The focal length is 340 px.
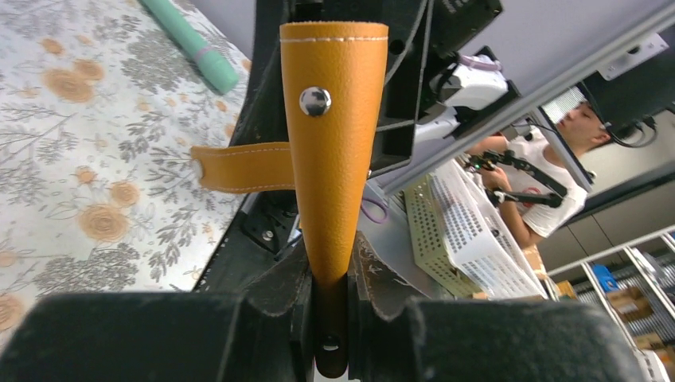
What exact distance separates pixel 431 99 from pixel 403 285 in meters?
0.26

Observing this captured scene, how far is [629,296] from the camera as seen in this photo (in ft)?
10.86

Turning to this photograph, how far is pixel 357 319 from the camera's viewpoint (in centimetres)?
7.5

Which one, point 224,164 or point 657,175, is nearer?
point 224,164

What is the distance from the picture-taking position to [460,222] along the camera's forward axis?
73.8cm

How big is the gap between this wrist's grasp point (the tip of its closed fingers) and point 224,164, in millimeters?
61

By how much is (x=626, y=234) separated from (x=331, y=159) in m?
4.93

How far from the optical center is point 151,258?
349 millimetres

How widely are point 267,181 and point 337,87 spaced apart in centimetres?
10.0

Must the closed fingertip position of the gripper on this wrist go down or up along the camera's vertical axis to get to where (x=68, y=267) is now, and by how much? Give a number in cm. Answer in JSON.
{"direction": "down", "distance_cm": 4.4}

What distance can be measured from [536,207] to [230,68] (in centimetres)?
136.8

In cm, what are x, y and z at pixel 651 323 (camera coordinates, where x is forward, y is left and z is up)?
(306.9, -282.5, -116.5)

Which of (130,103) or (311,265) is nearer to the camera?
(311,265)

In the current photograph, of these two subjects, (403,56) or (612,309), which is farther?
(612,309)

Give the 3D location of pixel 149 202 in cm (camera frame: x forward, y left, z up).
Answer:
(37.9, 21.2, -0.9)

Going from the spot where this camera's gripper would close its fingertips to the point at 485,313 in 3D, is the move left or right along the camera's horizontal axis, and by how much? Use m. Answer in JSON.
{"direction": "right", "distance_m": 0.016}

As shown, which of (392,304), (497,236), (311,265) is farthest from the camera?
(497,236)

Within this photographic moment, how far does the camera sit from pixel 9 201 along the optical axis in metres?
0.28

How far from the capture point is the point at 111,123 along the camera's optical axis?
1.290ft

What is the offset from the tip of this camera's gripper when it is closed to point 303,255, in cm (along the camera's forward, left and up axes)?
(-4.2, 0.9, 0.0)

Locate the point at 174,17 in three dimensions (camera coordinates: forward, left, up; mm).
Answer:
(544, 264, 284)

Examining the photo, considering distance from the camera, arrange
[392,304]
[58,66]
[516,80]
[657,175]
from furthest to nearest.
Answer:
1. [657,175]
2. [516,80]
3. [58,66]
4. [392,304]

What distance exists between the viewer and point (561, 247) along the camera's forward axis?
4209mm

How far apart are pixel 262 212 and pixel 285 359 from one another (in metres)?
0.45

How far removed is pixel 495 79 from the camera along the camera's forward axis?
463mm

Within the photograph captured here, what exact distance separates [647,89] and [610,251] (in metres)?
3.81

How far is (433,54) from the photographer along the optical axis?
25.6 centimetres
